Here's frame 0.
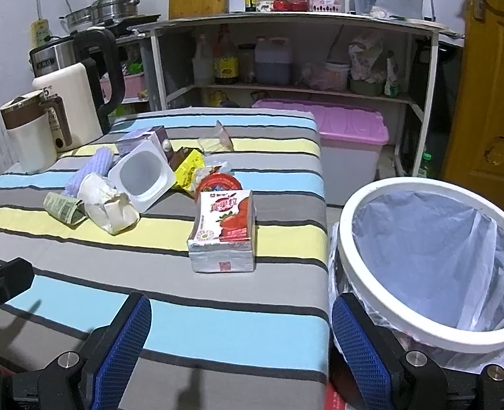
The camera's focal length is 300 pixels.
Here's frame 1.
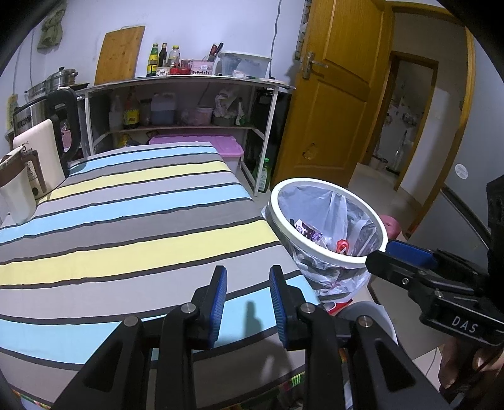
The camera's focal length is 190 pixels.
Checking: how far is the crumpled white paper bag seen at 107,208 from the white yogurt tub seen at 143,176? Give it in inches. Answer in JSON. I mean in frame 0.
{"result_in": 2.5}
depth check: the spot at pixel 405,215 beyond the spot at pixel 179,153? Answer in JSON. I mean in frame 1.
{"result": true}
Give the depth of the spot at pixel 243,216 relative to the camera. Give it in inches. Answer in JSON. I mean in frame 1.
{"result_in": 11.5}
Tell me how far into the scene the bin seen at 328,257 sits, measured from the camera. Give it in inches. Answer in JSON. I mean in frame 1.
{"result_in": 9.7}
